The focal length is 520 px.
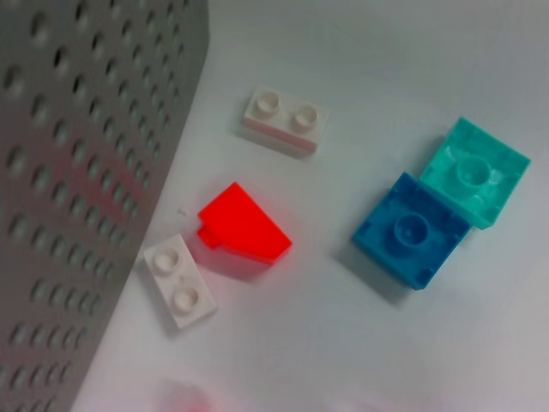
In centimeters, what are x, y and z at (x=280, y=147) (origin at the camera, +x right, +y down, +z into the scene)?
(0.5, -2.5, 21.3)

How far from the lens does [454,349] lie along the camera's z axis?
194mm

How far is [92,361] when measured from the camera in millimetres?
191

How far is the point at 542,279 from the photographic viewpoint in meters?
0.202

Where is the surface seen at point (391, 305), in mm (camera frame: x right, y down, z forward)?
(46, 36, 198)

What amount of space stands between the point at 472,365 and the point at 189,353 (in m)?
0.104

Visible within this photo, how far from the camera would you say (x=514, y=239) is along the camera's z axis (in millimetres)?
205

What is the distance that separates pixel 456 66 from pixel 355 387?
0.138 metres

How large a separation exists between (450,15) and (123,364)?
19.6cm

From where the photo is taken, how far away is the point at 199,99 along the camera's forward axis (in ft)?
0.712

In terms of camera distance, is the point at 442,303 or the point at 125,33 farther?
the point at 442,303

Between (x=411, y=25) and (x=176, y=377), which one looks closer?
(x=176, y=377)

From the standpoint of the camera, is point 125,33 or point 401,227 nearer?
point 125,33

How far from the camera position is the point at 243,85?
219mm

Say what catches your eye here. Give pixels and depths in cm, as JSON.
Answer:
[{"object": "red wedge", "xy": [244, 234], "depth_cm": 18.9}]

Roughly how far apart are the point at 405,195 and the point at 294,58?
7.5cm

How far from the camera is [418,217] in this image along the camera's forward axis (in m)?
0.196

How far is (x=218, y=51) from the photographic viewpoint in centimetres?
22.2
